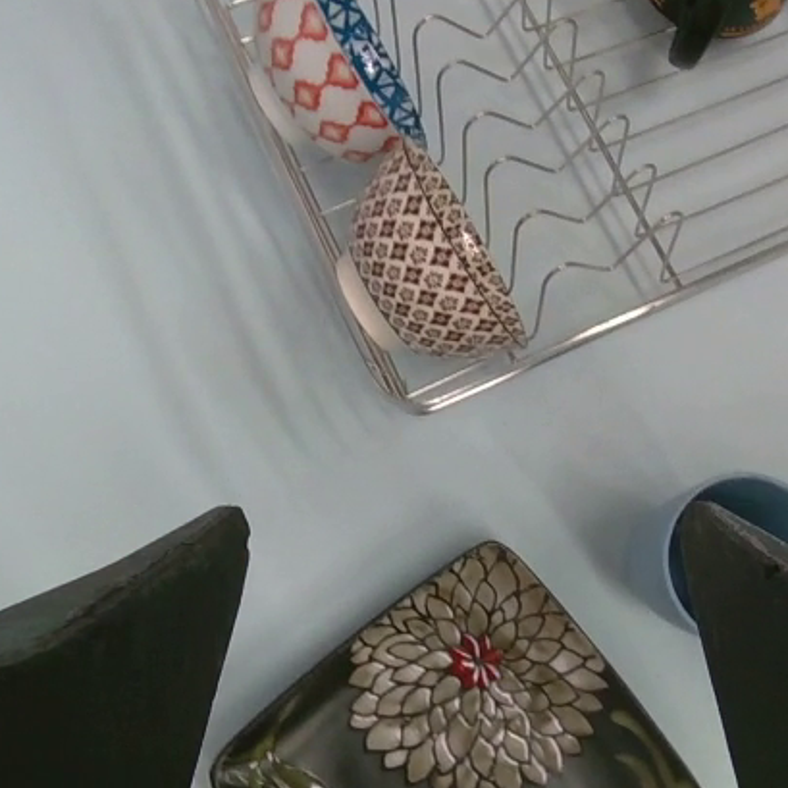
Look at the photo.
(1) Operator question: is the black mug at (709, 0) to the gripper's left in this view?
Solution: no
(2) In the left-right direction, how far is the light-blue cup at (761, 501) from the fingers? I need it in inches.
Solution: right by 5.5 in
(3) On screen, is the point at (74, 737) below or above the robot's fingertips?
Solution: below
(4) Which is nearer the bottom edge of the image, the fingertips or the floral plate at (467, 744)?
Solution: the floral plate at (467, 744)
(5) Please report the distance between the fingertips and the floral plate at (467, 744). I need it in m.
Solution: around 0.289 m
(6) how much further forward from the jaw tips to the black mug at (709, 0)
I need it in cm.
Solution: around 34.4 cm
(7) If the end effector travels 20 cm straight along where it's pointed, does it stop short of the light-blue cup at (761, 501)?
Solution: no
